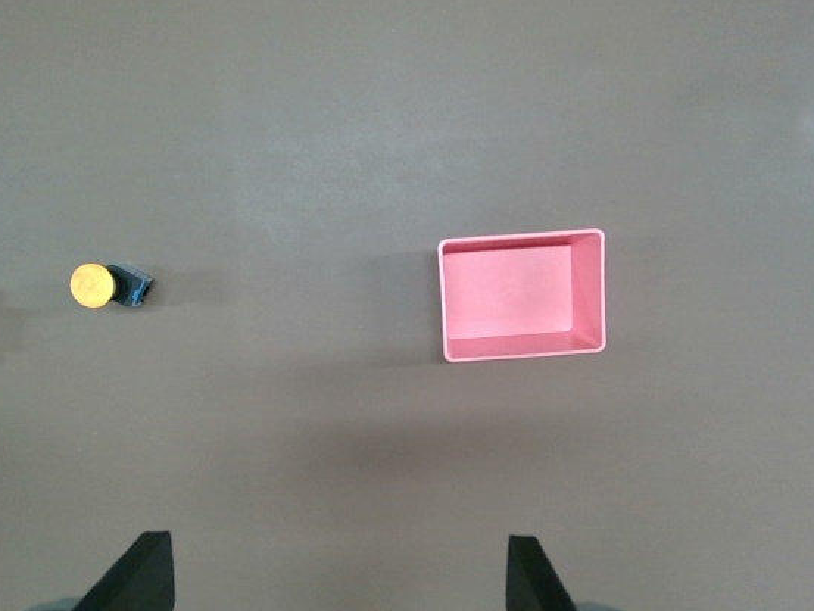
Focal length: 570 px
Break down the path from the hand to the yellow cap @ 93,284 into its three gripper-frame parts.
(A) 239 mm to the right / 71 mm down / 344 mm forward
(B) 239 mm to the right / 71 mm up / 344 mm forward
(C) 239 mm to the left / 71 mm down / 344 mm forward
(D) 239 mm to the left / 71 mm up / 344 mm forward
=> (D)
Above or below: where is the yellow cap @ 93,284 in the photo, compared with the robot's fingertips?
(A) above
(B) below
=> (A)
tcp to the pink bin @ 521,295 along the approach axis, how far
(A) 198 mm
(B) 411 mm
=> (B)
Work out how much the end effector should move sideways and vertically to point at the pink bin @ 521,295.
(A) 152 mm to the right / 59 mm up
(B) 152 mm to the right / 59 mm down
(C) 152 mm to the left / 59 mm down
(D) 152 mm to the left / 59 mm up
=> (A)
